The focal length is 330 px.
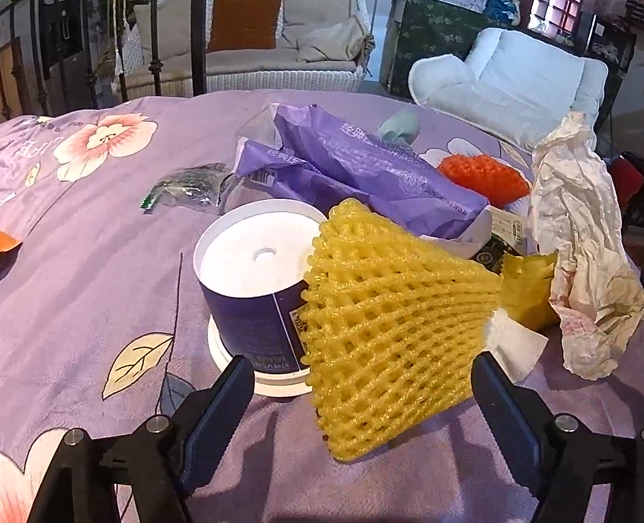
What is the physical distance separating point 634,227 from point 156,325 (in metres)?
2.043

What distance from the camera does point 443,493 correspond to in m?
0.113

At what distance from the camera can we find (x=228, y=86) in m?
1.132

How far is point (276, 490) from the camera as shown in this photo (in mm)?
118

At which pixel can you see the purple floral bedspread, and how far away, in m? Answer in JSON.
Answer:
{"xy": [93, 295], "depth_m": 0.185}

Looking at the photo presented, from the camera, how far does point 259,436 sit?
0.137 metres

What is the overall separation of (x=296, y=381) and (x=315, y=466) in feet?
0.137

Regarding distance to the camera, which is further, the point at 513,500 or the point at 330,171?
the point at 330,171

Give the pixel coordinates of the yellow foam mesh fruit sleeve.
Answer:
(393, 333)

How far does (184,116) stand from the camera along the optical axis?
1.172ft

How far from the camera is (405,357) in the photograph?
113 millimetres

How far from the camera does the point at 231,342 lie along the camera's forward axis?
0.147m

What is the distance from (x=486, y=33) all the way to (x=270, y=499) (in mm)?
2146

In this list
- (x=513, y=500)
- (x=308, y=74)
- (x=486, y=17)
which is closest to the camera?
(x=513, y=500)

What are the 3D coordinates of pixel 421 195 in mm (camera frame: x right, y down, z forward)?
(53, -36, 171)

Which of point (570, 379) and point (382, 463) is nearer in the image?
point (382, 463)

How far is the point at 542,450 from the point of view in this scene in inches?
2.13

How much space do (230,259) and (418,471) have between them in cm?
12.6

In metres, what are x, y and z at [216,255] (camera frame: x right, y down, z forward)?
(-0.047, -0.003, 0.140)
